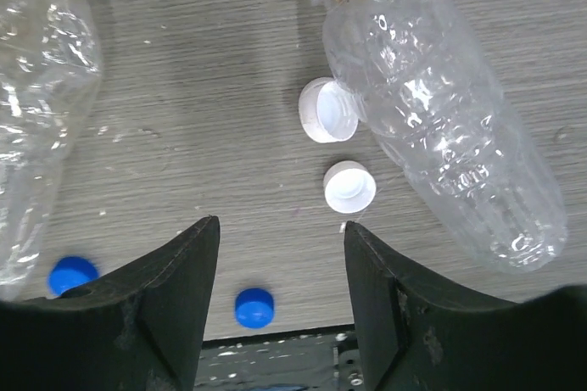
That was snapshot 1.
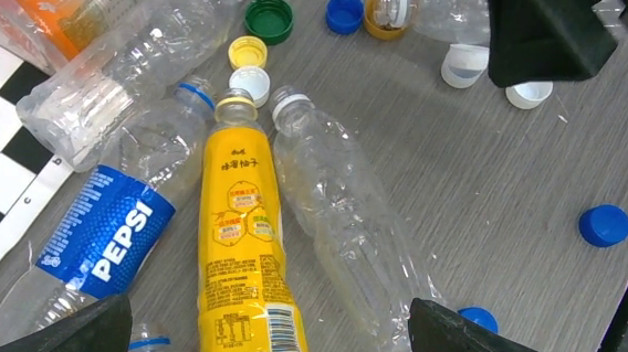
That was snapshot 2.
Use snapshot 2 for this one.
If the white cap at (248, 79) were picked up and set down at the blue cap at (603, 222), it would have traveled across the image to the right.
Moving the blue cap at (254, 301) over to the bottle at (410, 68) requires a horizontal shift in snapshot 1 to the right.
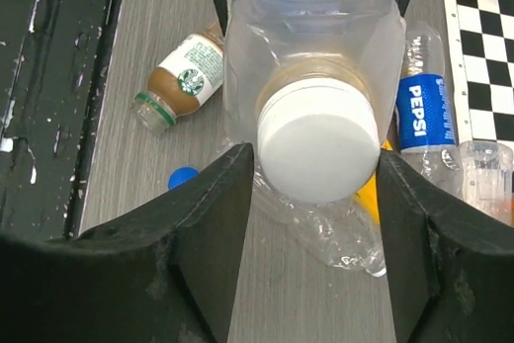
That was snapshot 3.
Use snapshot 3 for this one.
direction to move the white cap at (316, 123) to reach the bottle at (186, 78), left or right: left
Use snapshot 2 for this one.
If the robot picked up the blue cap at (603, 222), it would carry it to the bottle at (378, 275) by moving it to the left in the frame.
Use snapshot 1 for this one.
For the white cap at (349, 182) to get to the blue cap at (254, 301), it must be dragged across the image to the left.
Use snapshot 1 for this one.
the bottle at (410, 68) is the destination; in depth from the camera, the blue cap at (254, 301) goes closer
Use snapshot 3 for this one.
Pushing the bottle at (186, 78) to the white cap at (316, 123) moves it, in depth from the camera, closer
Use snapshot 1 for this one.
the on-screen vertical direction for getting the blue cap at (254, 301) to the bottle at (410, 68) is up
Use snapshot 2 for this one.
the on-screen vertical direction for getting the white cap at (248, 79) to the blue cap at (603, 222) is down
